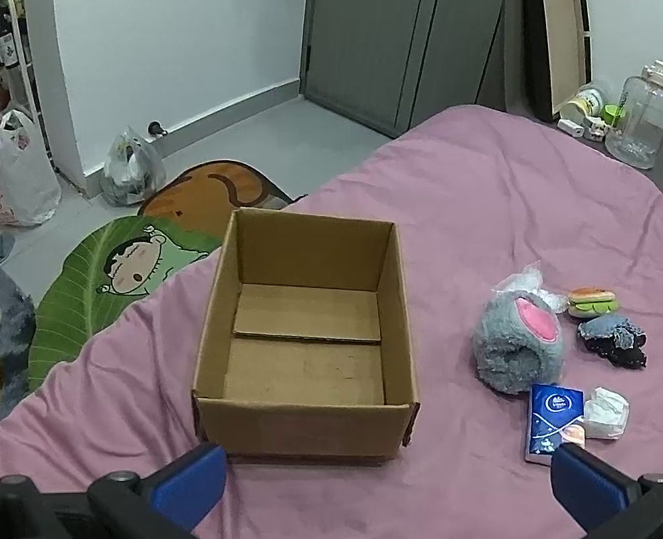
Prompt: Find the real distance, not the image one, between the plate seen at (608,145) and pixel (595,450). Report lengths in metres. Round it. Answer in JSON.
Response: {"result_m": null}

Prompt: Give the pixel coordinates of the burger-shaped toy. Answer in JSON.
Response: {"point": [592, 301]}

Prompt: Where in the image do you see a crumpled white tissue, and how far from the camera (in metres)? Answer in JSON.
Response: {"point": [608, 412], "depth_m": 0.37}

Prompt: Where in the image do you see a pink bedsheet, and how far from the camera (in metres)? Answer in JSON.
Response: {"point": [528, 205], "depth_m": 0.62}

